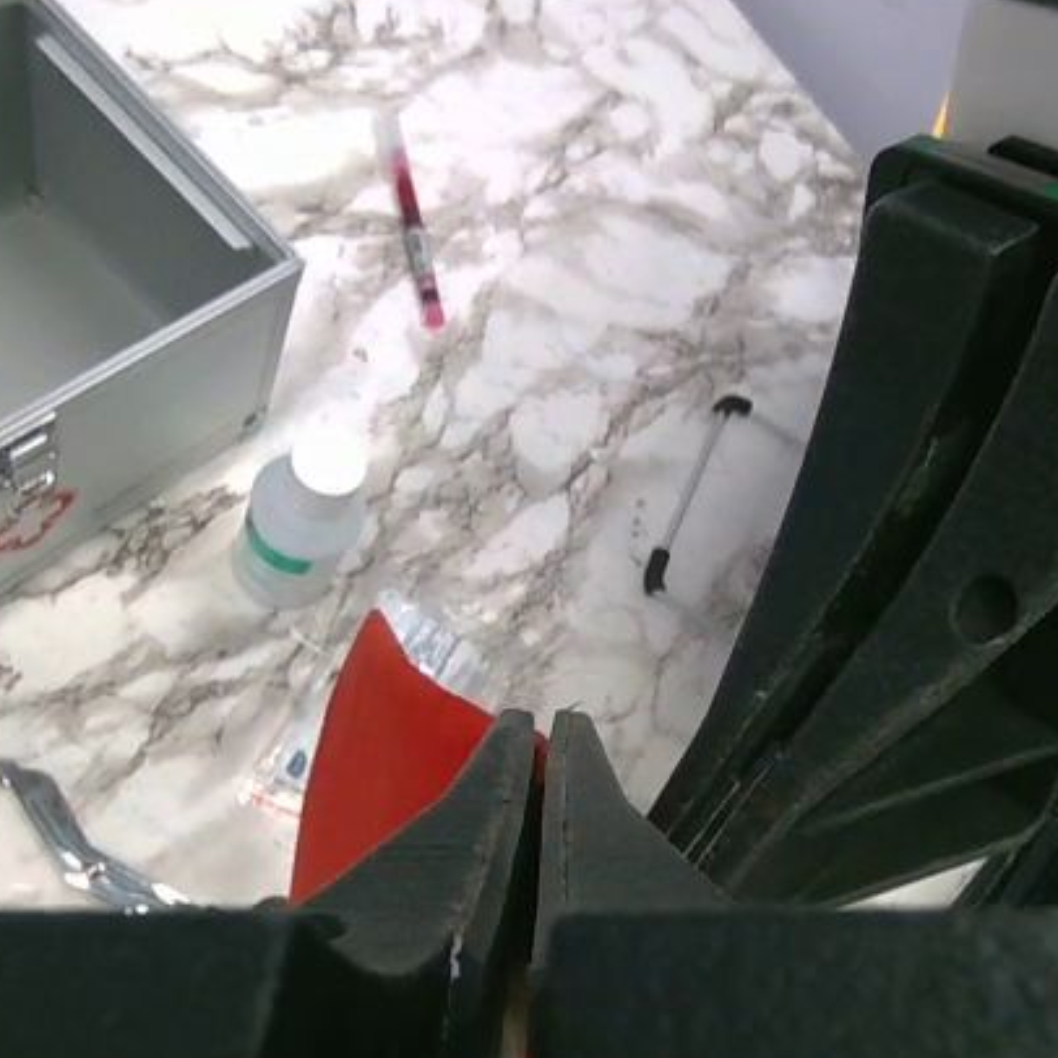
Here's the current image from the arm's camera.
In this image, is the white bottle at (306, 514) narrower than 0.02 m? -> No.
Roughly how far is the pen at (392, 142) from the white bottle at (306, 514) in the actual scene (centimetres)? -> 30.5 cm.
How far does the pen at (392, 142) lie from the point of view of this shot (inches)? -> 23.2 in.
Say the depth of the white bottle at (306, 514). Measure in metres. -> 0.392 m.
